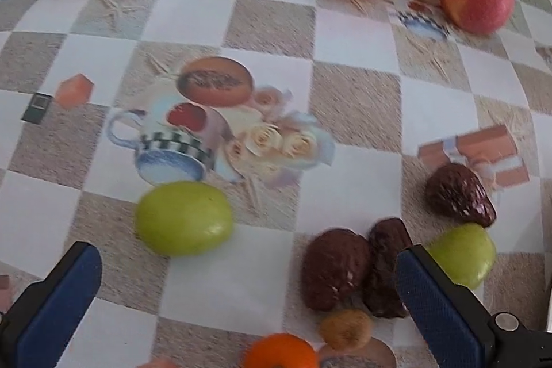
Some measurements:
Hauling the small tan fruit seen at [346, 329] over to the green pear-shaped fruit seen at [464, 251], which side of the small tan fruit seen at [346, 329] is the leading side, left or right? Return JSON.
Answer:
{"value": "right"}
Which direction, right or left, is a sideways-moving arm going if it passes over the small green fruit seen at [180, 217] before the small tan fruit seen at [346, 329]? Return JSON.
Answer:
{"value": "right"}
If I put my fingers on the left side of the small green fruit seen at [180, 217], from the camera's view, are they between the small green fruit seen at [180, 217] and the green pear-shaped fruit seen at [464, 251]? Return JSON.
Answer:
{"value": "no"}
